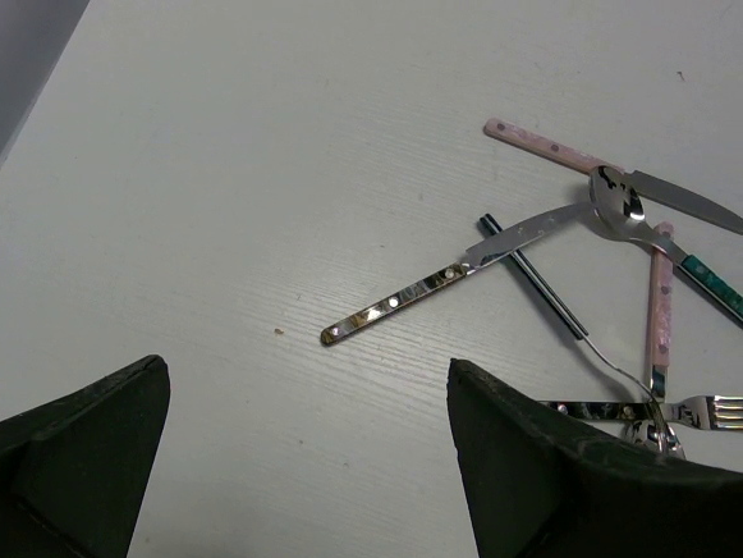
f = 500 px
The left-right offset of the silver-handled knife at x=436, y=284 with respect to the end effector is 9 cm to the right.
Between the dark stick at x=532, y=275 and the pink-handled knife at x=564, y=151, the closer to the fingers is the dark stick.
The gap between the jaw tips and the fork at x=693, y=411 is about 34 cm.
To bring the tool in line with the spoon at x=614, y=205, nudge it right.
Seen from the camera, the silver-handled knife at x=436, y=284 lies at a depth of 37 cm.
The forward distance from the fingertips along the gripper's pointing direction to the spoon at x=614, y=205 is 22 cm.
